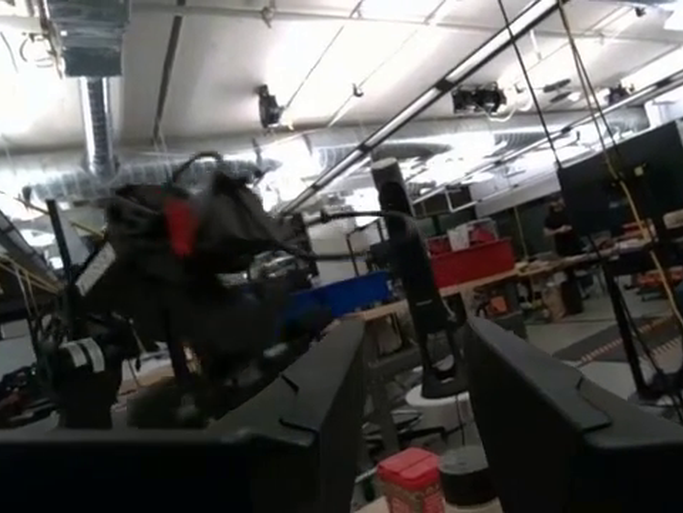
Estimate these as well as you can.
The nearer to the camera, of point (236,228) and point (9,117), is point (236,228).
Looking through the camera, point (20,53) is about 9.1 feet away.
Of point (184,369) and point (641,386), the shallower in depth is point (184,369).
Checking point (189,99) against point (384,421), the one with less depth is point (384,421).
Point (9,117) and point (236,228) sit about 12.6 feet from each other.
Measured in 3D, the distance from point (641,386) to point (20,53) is 13.3 feet.
